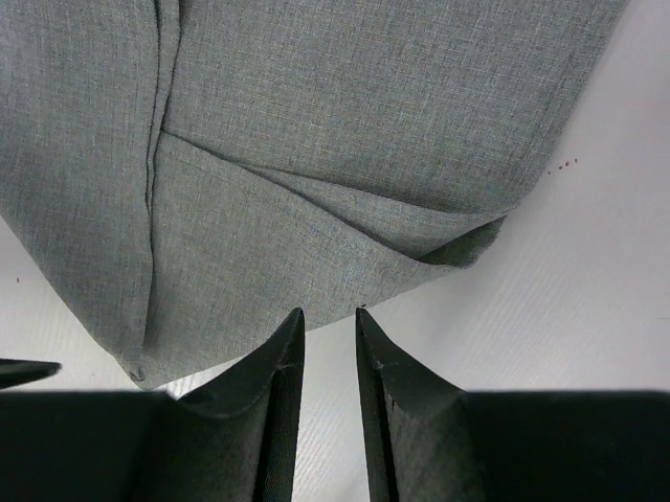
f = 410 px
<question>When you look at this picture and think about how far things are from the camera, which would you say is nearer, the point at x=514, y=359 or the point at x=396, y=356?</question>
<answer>It looks like the point at x=396, y=356 is nearer.</answer>
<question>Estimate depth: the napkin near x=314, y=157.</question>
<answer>Close to 21.6 cm.</answer>
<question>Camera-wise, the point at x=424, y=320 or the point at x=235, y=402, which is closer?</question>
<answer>The point at x=235, y=402, I think.</answer>
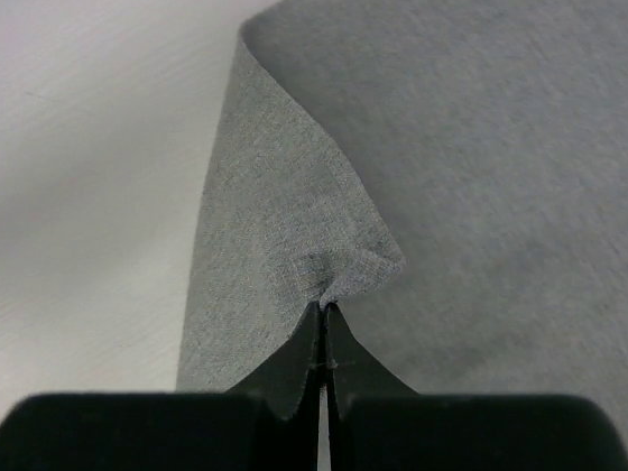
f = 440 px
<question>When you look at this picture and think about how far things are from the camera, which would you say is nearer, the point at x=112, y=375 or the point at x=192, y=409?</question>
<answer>It looks like the point at x=192, y=409 is nearer.</answer>
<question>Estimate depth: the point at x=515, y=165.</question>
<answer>Close to 25.3 cm.</answer>
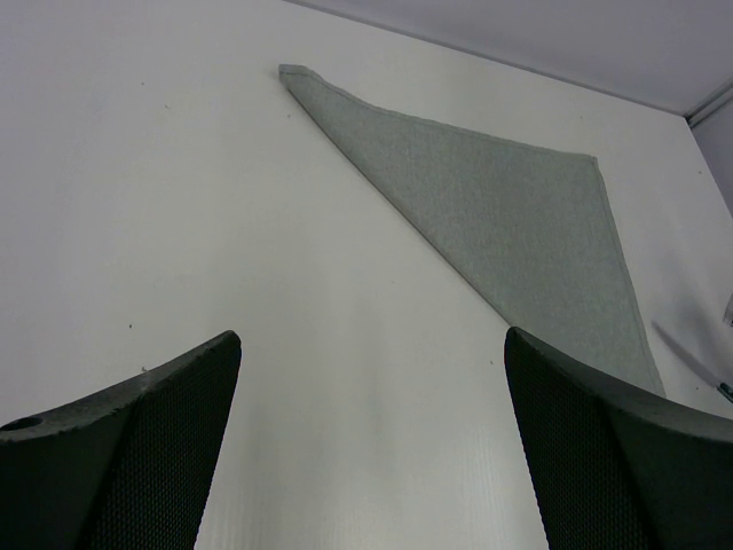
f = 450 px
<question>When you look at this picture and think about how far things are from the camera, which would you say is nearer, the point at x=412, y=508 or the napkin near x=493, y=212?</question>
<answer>It looks like the point at x=412, y=508 is nearer.</answer>
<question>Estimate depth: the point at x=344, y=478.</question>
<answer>Close to 37.4 cm.</answer>
